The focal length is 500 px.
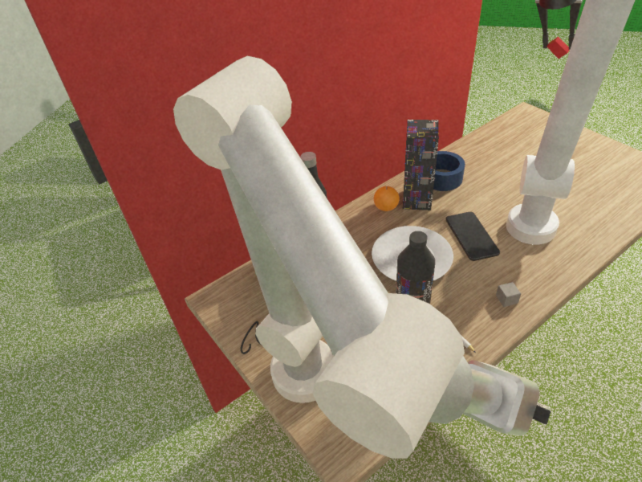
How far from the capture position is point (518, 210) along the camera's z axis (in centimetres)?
112.0

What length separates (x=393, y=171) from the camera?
164.1 cm

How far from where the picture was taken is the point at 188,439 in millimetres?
1681

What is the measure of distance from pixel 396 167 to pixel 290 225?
4.074 ft

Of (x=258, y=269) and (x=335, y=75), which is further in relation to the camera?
(x=335, y=75)

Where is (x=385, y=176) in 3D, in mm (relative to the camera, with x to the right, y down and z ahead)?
(208, -208, 1627)

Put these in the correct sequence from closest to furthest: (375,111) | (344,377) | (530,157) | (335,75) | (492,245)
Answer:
(344,377)
(530,157)
(492,245)
(335,75)
(375,111)

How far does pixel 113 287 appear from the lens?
86.40 inches

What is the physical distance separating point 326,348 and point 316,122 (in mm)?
647

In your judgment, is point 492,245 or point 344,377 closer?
point 344,377

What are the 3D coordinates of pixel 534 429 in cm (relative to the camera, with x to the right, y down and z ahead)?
(68.4, 60.4, 162.1)

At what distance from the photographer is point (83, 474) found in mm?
1622

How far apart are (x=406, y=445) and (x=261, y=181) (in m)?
0.260

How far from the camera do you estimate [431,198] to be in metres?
1.166

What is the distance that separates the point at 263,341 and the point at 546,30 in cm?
89.9

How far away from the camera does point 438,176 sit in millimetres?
1213

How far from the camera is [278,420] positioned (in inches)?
33.43

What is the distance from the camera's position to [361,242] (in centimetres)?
113.4

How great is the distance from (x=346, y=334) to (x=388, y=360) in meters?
0.044

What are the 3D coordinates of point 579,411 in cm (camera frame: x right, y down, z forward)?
(84.7, 55.8, 165.1)

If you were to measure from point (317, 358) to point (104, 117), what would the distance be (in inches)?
23.77

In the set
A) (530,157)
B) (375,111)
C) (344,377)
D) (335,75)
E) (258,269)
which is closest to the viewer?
(344,377)

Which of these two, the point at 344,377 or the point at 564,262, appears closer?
the point at 344,377
